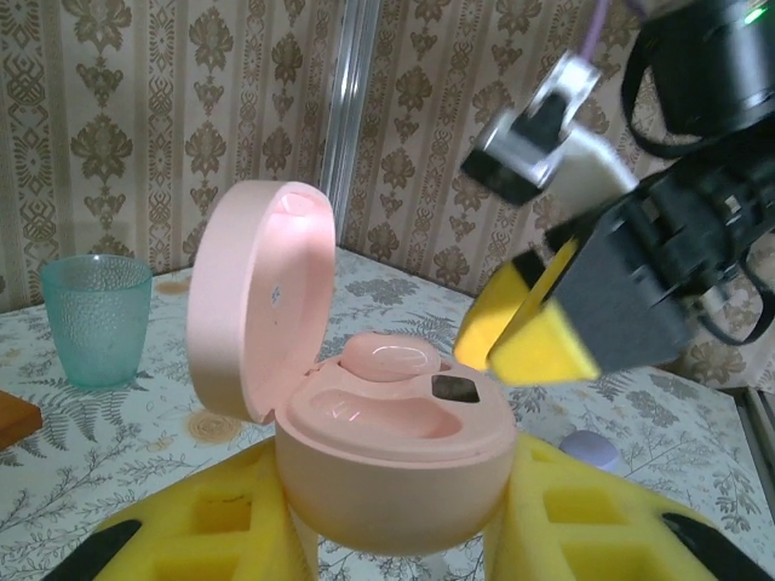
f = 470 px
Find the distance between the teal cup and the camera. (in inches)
13.5 inches

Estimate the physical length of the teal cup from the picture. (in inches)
4.5 inches

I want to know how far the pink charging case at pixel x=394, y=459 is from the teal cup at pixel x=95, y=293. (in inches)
14.1 inches

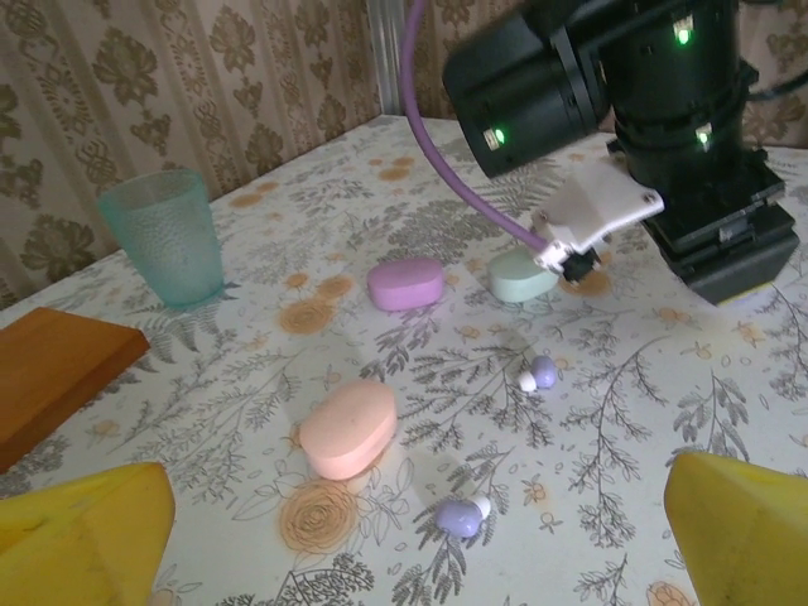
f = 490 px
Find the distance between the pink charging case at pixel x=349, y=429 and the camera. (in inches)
10.2 inches

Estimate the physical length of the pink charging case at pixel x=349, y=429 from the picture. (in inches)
2.3 inches

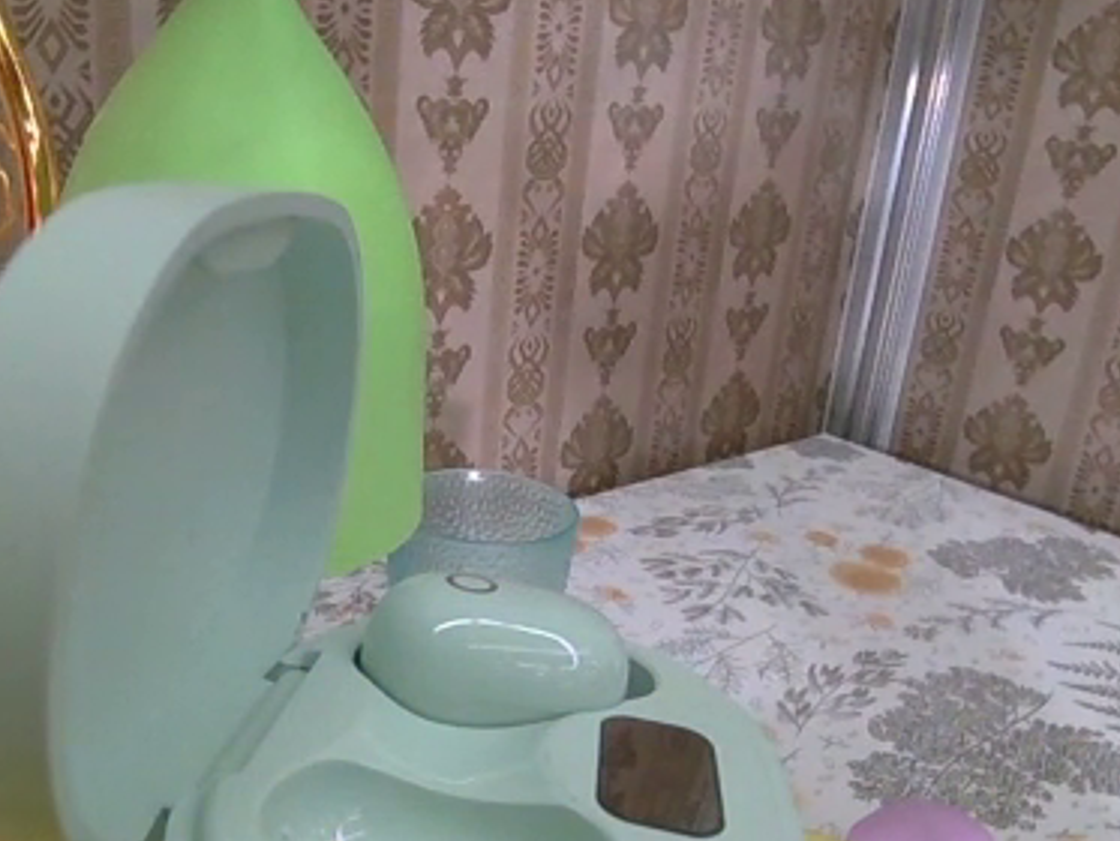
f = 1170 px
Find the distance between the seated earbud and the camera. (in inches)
3.4 inches

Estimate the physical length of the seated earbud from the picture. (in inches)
0.8 inches

